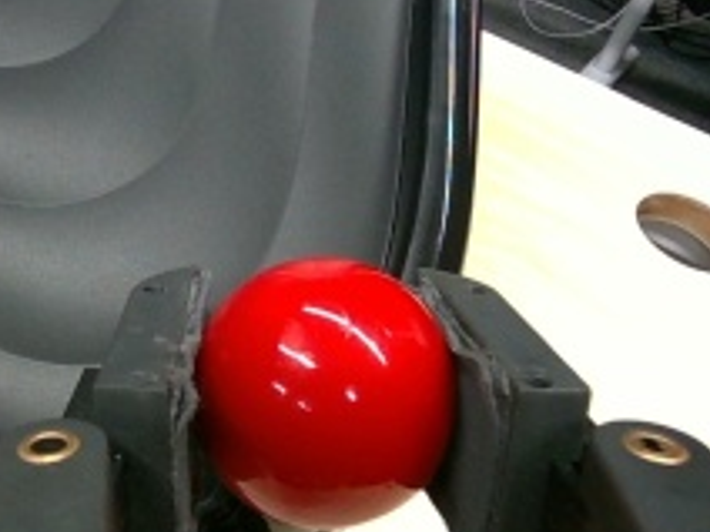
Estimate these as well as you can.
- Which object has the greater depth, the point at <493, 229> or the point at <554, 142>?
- the point at <554, 142>
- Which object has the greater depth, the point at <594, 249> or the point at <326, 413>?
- the point at <594, 249>
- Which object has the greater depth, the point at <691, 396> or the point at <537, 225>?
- the point at <537, 225>
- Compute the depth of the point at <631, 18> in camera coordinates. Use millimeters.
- 1577 mm
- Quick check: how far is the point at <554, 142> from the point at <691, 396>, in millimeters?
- 144 mm
